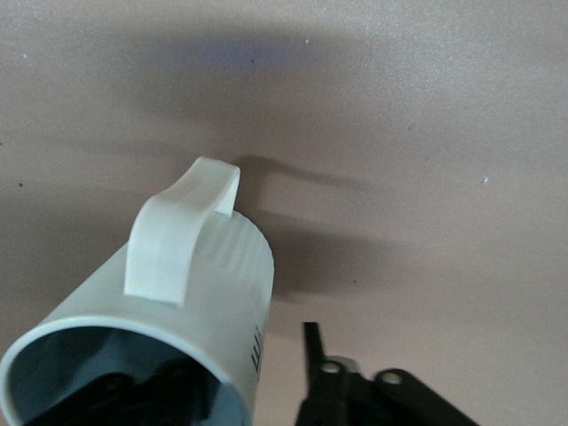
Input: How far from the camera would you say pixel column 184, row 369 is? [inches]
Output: approximately 4.6 in
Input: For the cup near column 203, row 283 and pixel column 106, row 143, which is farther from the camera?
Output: pixel column 106, row 143
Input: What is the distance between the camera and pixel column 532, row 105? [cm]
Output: approximately 16.3 cm
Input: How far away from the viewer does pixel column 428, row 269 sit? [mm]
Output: approximately 204 mm
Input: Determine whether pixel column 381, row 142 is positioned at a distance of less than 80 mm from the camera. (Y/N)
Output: N
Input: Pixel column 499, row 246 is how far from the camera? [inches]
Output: approximately 7.7 in
